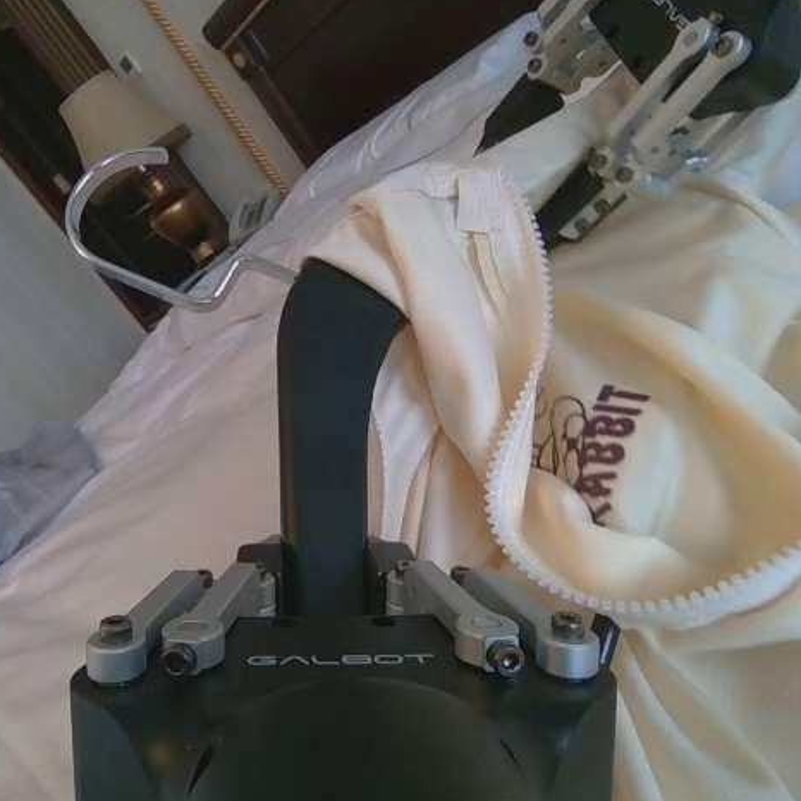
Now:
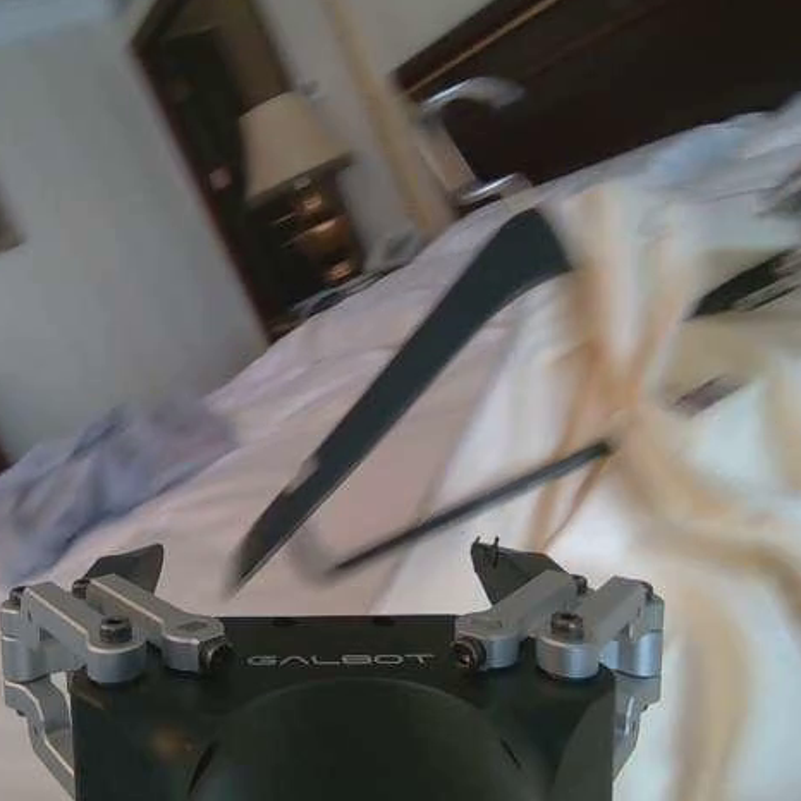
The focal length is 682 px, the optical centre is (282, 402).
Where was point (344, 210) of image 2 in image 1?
[195, 185]
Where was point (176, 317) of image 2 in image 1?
[52, 338]
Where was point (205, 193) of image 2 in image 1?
[46, 203]
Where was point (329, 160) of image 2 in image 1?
[164, 136]
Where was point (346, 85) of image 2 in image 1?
[161, 53]
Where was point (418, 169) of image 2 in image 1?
[257, 126]
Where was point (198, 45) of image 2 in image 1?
[1, 45]
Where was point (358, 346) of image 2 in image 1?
[222, 323]
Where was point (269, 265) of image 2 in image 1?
[137, 262]
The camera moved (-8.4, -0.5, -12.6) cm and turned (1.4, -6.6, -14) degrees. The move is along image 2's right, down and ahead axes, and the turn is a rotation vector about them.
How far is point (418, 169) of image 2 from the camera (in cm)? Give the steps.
In image 1: (257, 126)
Lens distortion: small
Without the rotation = (257, 126) rotated by (-1.4, 6.6, 14) degrees = (400, 155)
Shift in x = 400 - 418 = -18 px
Pixels from centre = 400 - 282 = 118 px
Depth = (focal length * move right - pixels from centre * move ahead) / shift = (682 * (-8.4) - 118 * (-12.6)) / (-18) = (-5728.8 - (-1486.8)) / (-18) = -4242 / (-18) = 235.7 cm
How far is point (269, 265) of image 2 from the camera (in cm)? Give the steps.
In image 1: (137, 262)
Lens distortion: small
Without the rotation = (137, 262) rotated by (-1.4, 6.6, 14) degrees = (252, 260)
Shift in x = 252 - 269 = -17 px
Pixels from centre = 252 - 282 = -30 px
Depth = (focal length * move right - pixels from centre * move ahead) / shift = (682 * (-8.4) - (-30) * (-12.6)) / (-17) = (-5728.8 - 378) / (-17) = -6106.8 / (-17) = 359.2 cm
